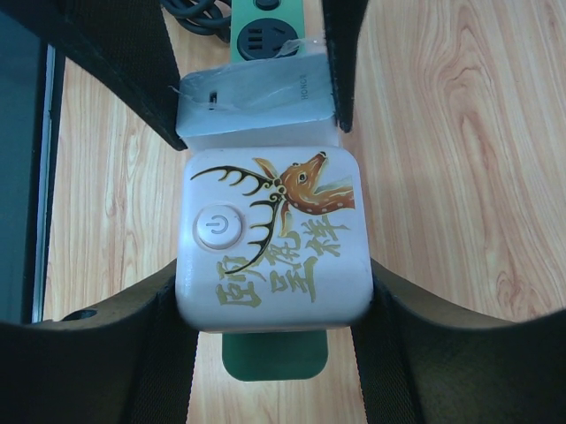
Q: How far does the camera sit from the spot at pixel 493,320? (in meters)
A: 0.072
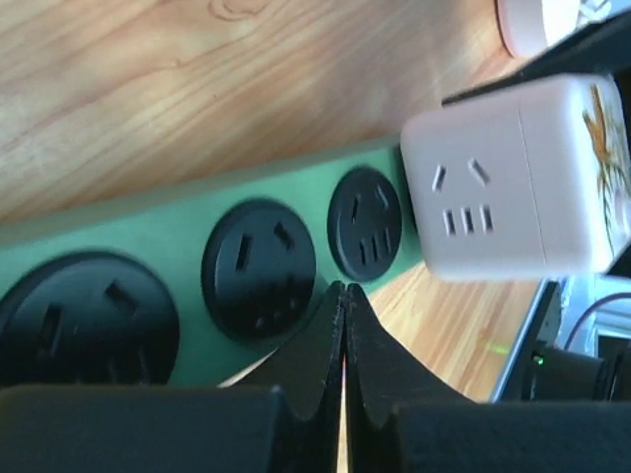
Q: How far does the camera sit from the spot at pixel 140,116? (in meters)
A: 0.136
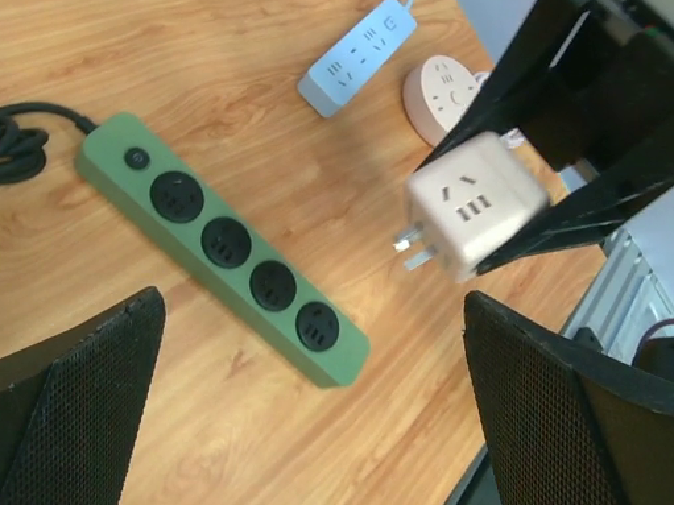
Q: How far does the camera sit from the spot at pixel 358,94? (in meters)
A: 0.502
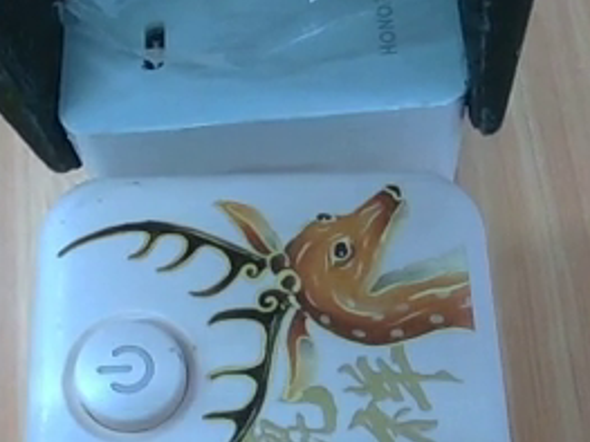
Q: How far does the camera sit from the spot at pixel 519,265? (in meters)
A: 0.263
